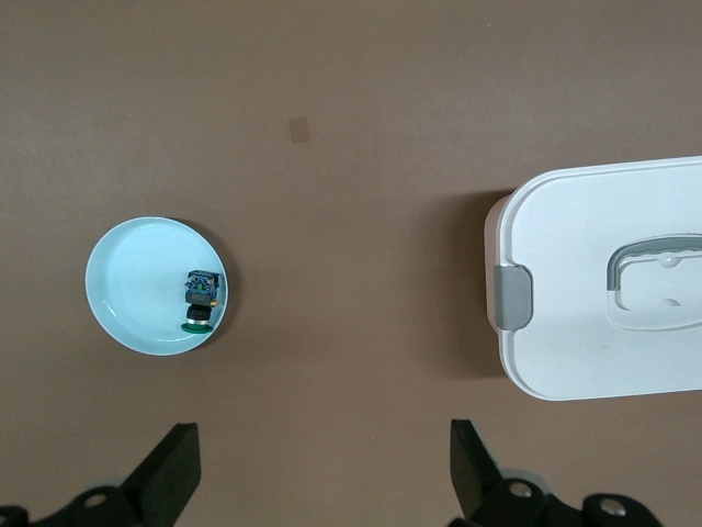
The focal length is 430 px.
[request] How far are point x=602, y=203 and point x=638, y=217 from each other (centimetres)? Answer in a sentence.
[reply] I'd say 3.9 cm.
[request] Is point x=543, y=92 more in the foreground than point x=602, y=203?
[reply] No.
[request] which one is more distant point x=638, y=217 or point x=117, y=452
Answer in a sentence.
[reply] Point x=117, y=452 is further away.
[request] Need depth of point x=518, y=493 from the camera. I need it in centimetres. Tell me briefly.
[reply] Roughly 10.1 cm from the viewpoint.
